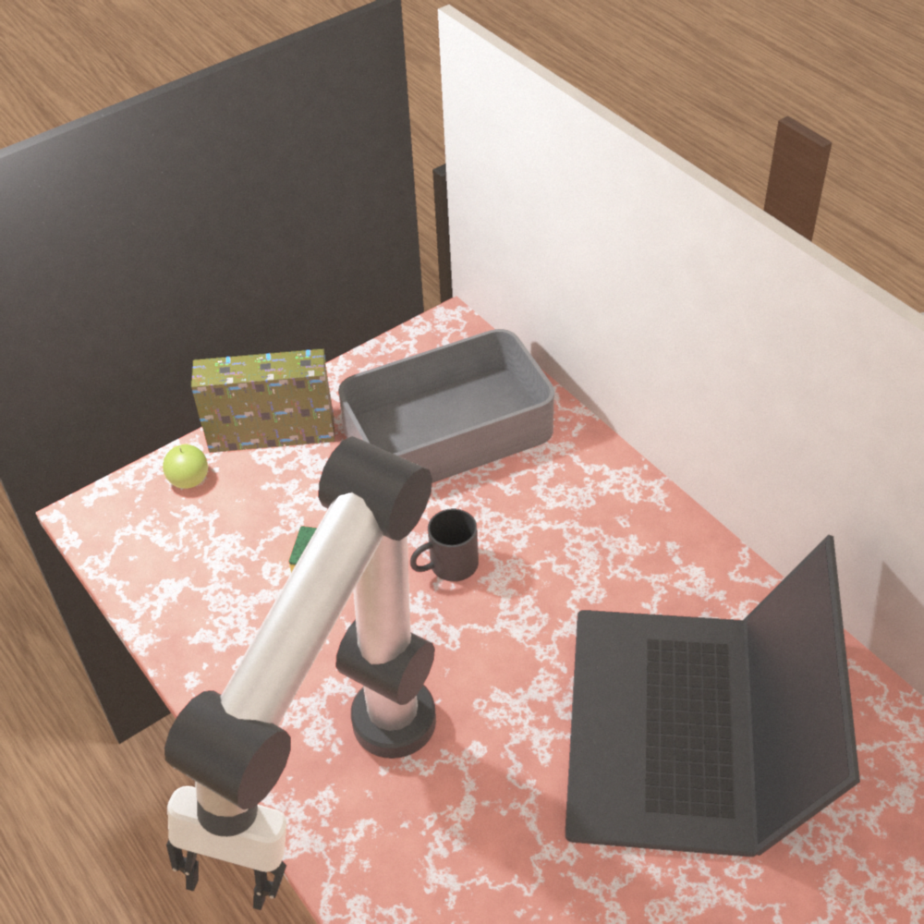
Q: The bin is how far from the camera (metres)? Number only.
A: 2.17
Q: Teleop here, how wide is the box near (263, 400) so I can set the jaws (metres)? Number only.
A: 0.21
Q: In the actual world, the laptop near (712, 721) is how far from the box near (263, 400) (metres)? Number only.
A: 0.84
